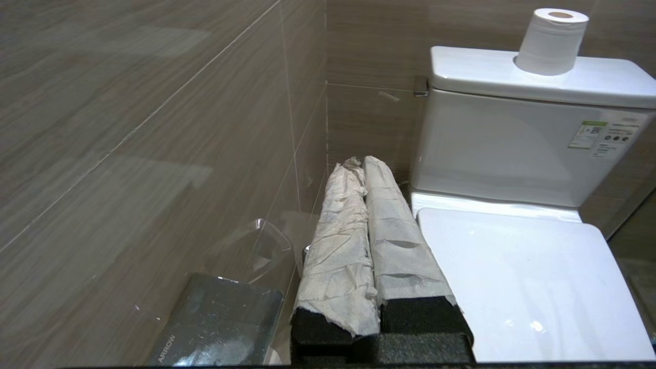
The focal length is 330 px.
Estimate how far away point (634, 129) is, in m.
0.645
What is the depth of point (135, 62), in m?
0.247
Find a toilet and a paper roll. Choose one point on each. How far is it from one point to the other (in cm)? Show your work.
Toilet: pixel (529, 134), depth ≈ 68.1 cm
Paper roll: pixel (556, 27), depth ≈ 59.4 cm
Difference in the image plane ≈ 17.8 cm
Depth difference = 68.1 − 59.4 = 8.7 cm
Straight-line distance = √(difference in the image plane² + depth difference²) = √(17.8² + 8.7²) = 19.8 cm
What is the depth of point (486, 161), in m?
0.741
